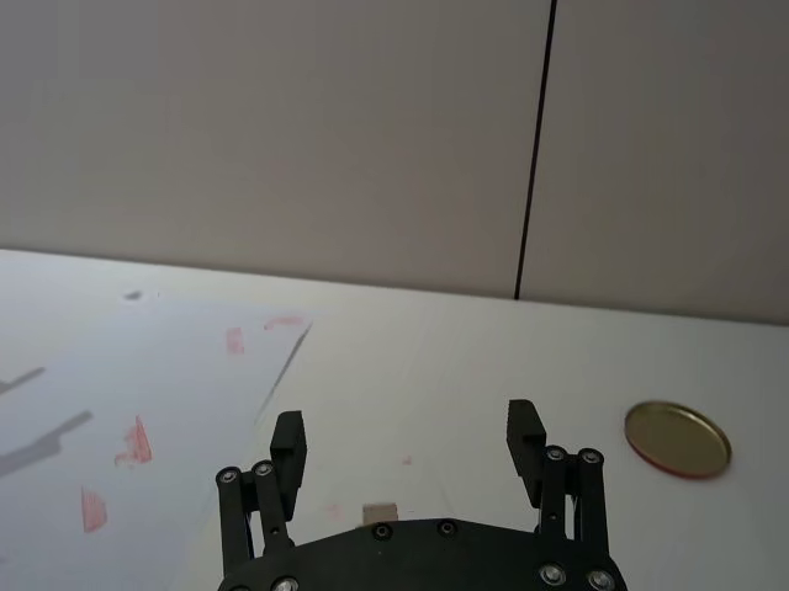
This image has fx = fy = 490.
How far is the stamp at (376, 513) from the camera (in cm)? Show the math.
Real size ≈ 2.1 cm
Edge pixels: (363, 514), (398, 512)
Apparent size = √((398 - 363)² + (514 - 512)²) = 35 px
Depth = focal length · real size / apparent size = 490 · 2.1 / 35 = 29.4 cm
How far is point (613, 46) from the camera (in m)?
0.359
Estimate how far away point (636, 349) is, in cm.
42.2
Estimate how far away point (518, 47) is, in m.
0.374
